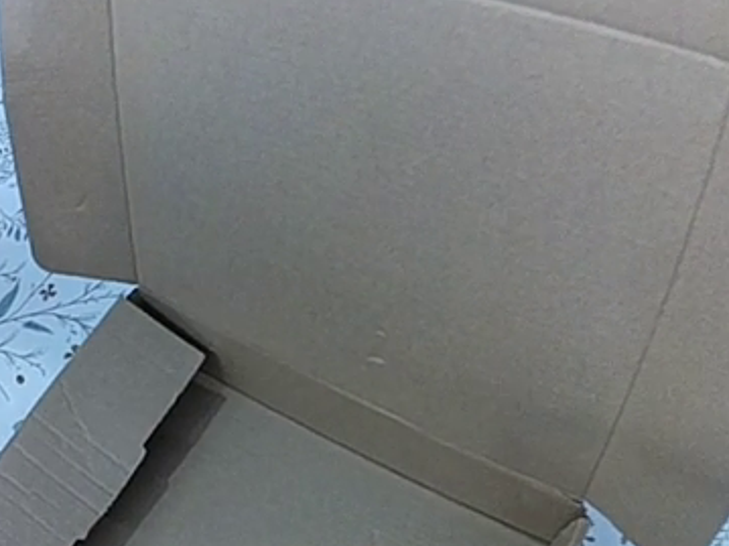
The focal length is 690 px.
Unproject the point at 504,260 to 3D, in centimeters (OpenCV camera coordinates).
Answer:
(4.7, -0.4, 23.1)

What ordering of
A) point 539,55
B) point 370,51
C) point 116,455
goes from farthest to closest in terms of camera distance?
point 116,455 > point 370,51 > point 539,55

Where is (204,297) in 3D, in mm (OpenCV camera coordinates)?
(-79, 12, 336)

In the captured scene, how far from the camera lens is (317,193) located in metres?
0.263

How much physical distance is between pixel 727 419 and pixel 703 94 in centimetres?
9.7

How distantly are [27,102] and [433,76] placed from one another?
0.655 feet

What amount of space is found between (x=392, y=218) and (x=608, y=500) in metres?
0.137

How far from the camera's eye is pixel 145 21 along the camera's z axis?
0.878ft

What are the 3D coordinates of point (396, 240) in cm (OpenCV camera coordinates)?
(1.2, -1.2, 25.3)

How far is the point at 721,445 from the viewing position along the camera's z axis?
193 mm

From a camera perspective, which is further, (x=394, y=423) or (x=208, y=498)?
(x=208, y=498)

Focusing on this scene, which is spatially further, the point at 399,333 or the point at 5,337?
the point at 5,337

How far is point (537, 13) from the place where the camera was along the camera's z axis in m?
0.185

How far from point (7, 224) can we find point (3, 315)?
9.3 cm

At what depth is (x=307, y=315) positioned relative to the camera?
30.0 cm

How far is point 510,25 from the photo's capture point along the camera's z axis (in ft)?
0.628

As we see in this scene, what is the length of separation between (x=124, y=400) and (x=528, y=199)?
0.753 ft

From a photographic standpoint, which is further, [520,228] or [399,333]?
[399,333]

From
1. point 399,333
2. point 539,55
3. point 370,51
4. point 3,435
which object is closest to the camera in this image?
point 539,55

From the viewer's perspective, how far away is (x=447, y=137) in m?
0.221

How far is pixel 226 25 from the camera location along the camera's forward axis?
0.247 metres

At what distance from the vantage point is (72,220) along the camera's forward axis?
333 millimetres

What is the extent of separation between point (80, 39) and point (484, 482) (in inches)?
10.64
